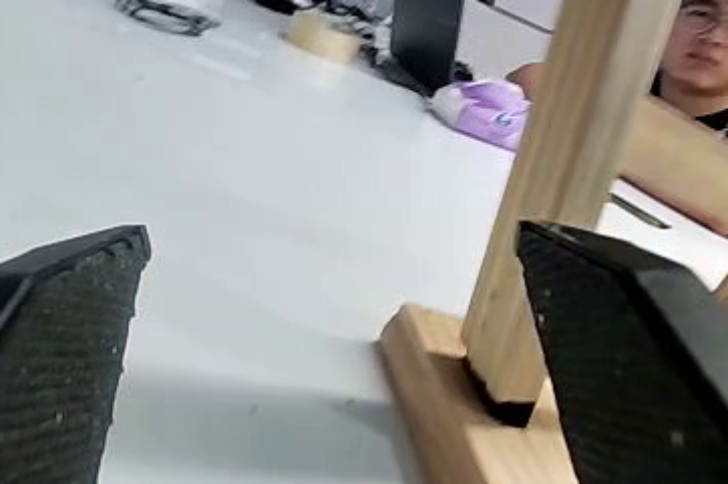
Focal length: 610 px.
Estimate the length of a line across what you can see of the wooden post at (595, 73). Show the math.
Physical size ≈ 3.3 cm
Edge pixels: (548, 59), (646, 88)
Apparent size = sqrt((646 - 548)^2 + (88 - 59)^2) = 102 px
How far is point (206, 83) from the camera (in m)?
0.54
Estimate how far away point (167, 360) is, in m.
0.21
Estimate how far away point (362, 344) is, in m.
0.27
